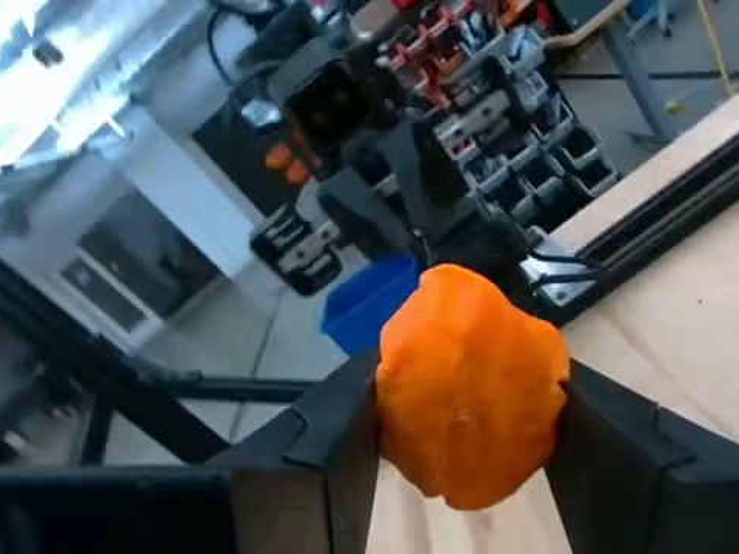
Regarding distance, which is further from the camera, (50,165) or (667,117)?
(50,165)

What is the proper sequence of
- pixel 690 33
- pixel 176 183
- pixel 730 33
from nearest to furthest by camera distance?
pixel 730 33, pixel 690 33, pixel 176 183

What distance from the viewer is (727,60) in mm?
2482

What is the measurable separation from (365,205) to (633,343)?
0.290 metres

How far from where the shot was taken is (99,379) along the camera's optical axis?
49.3cm

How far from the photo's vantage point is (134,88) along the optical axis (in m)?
4.433

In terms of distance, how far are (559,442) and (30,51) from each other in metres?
4.516

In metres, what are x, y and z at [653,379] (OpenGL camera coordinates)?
(0.226, -0.081, -0.377)

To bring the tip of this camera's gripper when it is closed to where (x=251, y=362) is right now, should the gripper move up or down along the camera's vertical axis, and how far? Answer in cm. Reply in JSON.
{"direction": "down", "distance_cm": 62.0}

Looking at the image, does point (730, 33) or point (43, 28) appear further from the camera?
point (43, 28)

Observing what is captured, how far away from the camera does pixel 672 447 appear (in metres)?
0.059

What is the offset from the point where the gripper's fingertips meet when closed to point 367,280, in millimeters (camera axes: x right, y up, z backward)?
(-23, -1, -2362)

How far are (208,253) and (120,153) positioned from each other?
119.6 cm

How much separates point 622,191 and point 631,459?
618 millimetres

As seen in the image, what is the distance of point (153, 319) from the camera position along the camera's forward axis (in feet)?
16.415

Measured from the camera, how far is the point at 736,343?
0.348m

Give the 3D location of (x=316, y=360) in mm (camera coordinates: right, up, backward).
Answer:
(-314, -510, -3047)

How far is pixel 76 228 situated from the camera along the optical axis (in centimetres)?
470.1

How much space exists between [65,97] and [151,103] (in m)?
0.645

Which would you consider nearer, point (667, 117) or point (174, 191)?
point (667, 117)

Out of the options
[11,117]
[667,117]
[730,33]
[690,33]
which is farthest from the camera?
[11,117]

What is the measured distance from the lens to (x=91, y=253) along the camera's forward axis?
4781 mm

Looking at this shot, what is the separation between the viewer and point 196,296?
500.1 cm

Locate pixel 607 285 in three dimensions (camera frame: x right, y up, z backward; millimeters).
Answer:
(241, -9, -485)

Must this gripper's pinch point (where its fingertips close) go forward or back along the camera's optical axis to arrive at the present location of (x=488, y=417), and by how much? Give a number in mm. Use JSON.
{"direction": "back", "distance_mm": 26}

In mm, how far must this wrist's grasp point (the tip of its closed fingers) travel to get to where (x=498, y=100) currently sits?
242

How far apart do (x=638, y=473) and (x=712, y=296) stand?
16.57 inches
